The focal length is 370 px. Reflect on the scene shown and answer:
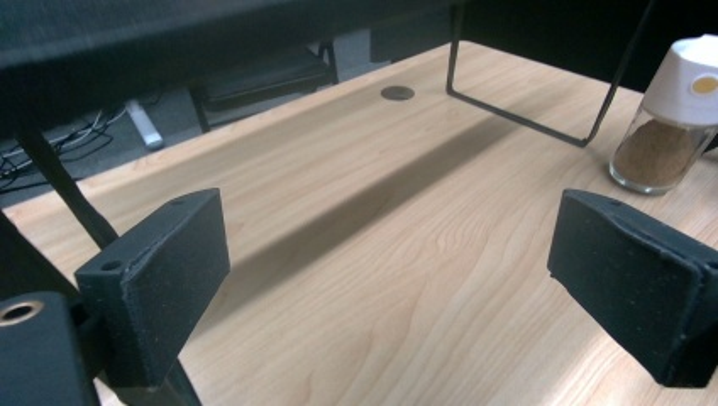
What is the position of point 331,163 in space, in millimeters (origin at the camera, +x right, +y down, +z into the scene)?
(-28, -41, 372)

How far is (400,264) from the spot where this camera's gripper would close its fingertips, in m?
0.167

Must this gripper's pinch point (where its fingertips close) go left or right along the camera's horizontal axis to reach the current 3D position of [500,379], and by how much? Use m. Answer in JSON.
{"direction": "right", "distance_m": 0.073}

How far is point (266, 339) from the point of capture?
0.764 feet

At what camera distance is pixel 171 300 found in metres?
0.072

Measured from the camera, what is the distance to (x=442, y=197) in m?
0.330

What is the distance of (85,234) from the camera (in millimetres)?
318

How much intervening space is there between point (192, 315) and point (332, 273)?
0.193m

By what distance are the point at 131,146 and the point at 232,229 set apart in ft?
4.890

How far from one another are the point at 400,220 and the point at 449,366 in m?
0.124

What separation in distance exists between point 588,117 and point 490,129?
12.7 centimetres

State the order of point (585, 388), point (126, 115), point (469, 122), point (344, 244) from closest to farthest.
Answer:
point (585, 388)
point (344, 244)
point (469, 122)
point (126, 115)

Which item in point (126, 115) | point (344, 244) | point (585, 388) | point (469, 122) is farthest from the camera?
point (126, 115)

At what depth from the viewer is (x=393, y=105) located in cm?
45.7

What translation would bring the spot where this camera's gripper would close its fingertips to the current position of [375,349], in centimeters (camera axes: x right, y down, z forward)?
(0.0, 8.3, 11.4)

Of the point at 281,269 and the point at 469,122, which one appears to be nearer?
the point at 281,269

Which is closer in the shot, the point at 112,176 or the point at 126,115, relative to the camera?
the point at 112,176

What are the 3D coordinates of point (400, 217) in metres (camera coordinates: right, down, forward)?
(0.035, 0.012, 0.313)

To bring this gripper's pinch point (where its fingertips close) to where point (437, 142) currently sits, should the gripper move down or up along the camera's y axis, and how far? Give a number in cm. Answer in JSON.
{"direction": "up", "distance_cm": 7.3}

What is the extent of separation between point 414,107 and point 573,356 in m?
0.320

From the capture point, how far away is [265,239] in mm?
296

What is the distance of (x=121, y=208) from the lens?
333mm

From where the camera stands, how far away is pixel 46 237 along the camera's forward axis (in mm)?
318

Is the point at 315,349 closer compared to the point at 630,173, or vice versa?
the point at 315,349

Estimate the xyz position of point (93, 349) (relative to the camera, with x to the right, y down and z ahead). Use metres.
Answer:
(-0.044, 0.024, 0.060)

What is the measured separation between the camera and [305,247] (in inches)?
11.36
